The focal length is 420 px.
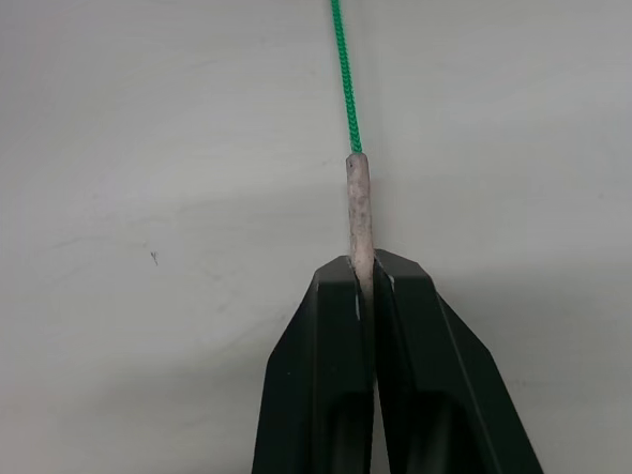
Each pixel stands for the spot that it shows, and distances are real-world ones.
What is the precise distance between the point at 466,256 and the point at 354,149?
0.04 meters

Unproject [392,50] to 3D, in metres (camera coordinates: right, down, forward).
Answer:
(0.021, -0.052, 0.116)

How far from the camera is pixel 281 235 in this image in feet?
0.34

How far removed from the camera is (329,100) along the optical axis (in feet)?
0.37

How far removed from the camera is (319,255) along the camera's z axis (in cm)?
10.3

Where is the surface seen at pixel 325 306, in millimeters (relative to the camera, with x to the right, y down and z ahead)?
(2, 12, 71)

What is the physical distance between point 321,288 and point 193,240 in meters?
0.05

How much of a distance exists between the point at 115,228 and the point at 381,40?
0.09 meters

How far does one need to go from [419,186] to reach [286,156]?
3.5cm

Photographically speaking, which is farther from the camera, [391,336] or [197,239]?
[197,239]

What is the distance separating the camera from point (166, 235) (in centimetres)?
10.8

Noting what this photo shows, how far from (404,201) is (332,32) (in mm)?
54

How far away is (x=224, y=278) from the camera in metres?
0.10

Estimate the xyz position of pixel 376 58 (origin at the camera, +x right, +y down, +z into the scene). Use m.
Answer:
(0.017, -0.049, 0.115)

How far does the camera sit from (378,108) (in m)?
0.11

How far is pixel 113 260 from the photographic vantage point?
4.21 inches

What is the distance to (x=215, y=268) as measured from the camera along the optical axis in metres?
0.10

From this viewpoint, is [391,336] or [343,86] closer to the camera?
[391,336]

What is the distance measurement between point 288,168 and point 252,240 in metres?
0.02

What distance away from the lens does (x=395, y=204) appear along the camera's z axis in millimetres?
104
